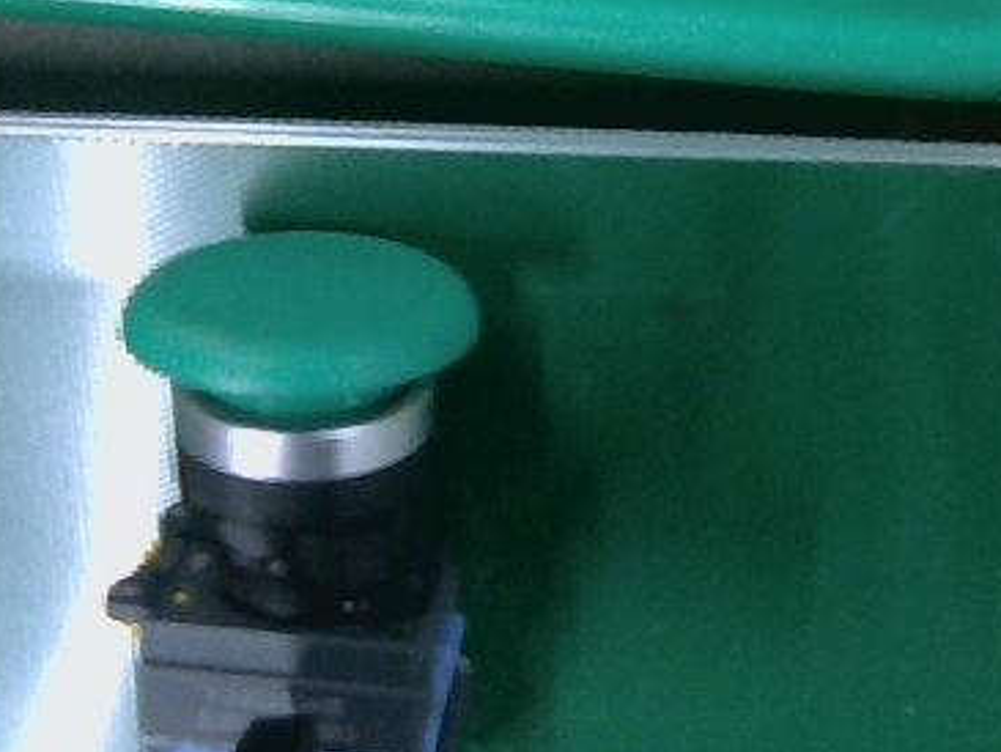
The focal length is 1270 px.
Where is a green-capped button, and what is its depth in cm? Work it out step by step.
Pixel: (297, 330)
Endpoints: (127, 340), (477, 318)
Size in pixels = sqrt((477 - 127)^2 + (340 - 318)^2) = 351 px
Actual size ≈ 3.8 cm
Distance = focal length * actual size / size in pixels = 1270 * 3.8 / 351 = 13.7 cm
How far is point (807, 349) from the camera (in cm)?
16.2
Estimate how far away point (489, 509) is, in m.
0.167
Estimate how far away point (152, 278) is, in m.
0.144
